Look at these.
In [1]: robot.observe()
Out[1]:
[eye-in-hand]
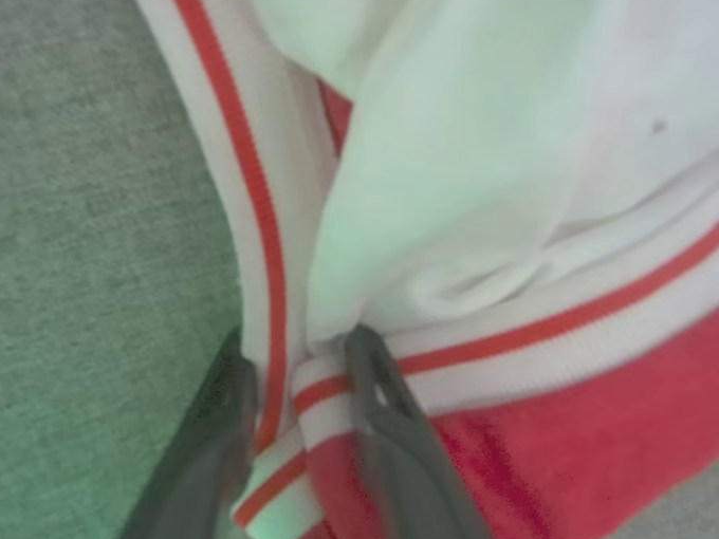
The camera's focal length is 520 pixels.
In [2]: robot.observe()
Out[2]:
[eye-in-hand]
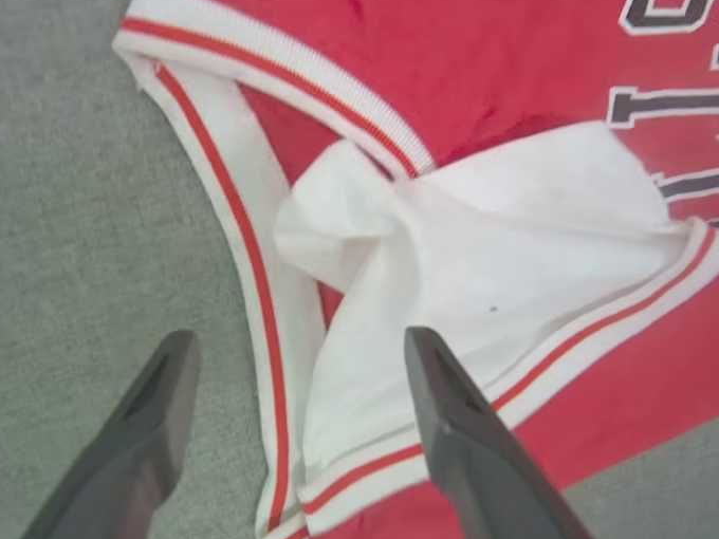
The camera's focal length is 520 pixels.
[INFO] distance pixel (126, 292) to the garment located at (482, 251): 10.8 cm
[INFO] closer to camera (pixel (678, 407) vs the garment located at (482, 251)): the garment located at (482, 251)
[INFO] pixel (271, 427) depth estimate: 16.6 cm
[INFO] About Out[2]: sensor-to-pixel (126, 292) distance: 15.4 cm
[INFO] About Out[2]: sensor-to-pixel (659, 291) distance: 18.2 cm
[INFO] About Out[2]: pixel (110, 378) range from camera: 15.5 cm
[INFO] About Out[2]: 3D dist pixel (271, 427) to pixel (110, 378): 5.3 cm
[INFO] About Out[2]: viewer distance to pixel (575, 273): 17.2 cm
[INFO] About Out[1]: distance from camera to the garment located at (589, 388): 10.6 cm
